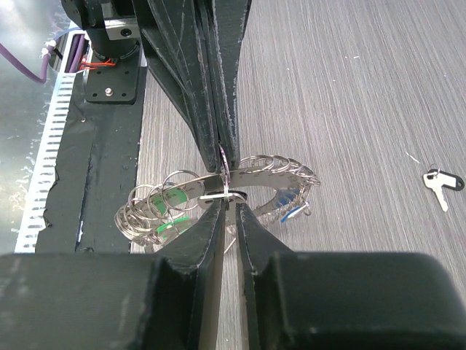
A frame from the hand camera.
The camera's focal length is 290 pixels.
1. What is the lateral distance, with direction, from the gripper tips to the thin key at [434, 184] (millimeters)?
right by 266
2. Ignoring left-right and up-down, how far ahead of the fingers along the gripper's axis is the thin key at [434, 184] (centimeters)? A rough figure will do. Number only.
15
